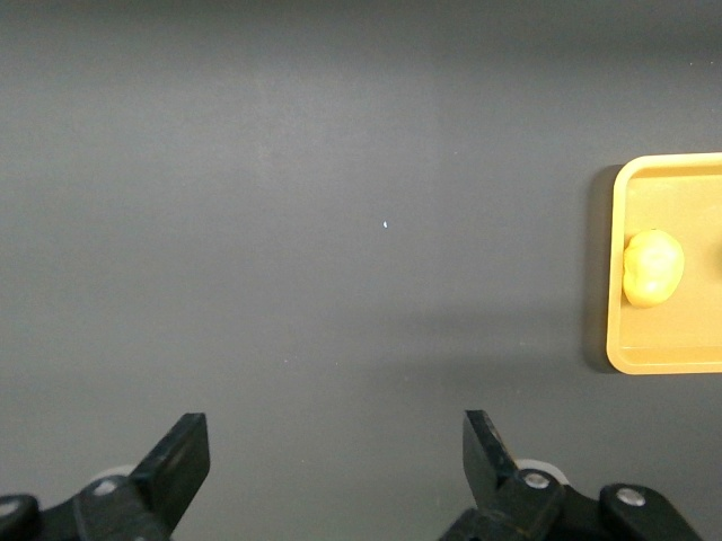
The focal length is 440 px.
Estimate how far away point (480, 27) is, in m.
0.507
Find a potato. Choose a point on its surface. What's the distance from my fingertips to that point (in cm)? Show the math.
Where the fingertips would meet: at (337, 440), depth ≈ 16.4 cm
Potato: at (652, 267), depth ≈ 49.3 cm
Forward = object depth - fingertip depth = 49.3 - 16.4 = 32.9 cm
Right of the fingertips ≈ 33.8 cm
Down from the fingertips ≈ -7.1 cm
Straight-line distance = √(forward² + right² + down²) = √(32.9² + 33.8² + (-7.1)²) = 47.7 cm
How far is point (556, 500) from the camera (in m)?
0.099
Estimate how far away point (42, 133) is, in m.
0.540
